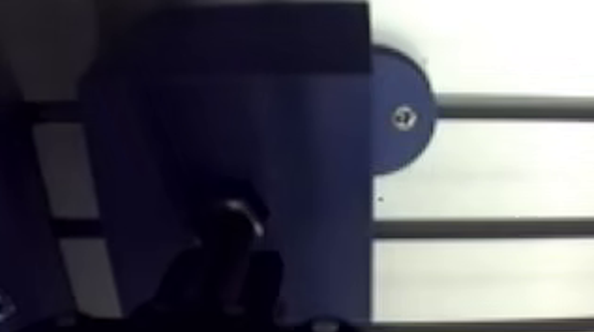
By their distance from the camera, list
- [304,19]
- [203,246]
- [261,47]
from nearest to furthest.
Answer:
[203,246] → [261,47] → [304,19]

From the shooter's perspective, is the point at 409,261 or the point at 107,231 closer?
the point at 107,231

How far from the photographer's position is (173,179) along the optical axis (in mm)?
183

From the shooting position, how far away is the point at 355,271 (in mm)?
192

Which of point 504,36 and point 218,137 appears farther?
point 504,36

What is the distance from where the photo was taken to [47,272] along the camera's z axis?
11.07 inches

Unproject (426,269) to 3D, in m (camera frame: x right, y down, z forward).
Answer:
(0.050, 0.040, 0.275)

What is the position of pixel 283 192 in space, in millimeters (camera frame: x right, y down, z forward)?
(-3, 7, 183)

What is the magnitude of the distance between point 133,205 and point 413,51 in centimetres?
10.6

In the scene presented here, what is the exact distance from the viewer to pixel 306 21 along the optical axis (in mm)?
209

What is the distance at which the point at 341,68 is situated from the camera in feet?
0.564

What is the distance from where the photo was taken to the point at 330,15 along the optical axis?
21.4 cm

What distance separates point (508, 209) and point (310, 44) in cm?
11.4

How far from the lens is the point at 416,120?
0.236 metres

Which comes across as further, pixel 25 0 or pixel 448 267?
pixel 448 267

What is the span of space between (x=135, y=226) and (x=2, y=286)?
13.4cm

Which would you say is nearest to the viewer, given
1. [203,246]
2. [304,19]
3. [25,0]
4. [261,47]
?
[203,246]

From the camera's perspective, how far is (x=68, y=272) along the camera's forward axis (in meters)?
0.288

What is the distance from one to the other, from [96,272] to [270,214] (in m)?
0.132

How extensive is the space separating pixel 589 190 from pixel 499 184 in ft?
0.117

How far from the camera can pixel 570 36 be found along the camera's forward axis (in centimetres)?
22.8

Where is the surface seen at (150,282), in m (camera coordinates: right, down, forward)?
(-0.042, 0.033, 0.199)

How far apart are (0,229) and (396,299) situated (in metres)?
0.163
